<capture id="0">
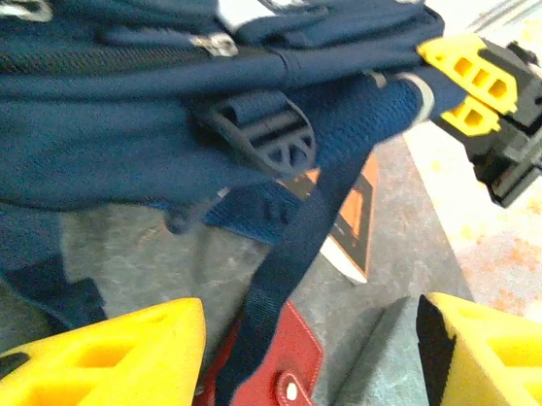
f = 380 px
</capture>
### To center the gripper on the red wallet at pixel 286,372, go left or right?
To line up with the red wallet at pixel 286,372, the gripper must shift left.

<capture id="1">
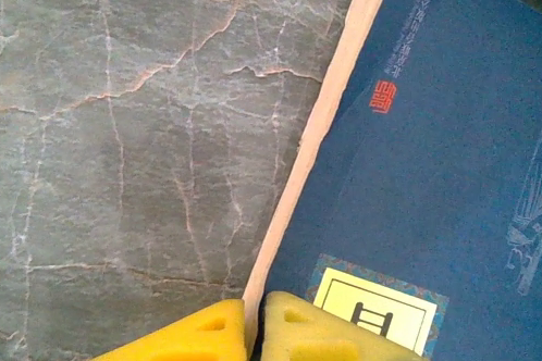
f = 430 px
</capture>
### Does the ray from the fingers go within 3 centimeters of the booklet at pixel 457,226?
No

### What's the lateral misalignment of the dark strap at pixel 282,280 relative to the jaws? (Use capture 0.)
The side-to-side move that centers the gripper on the dark strap at pixel 282,280 is 1.6 centimeters to the left.

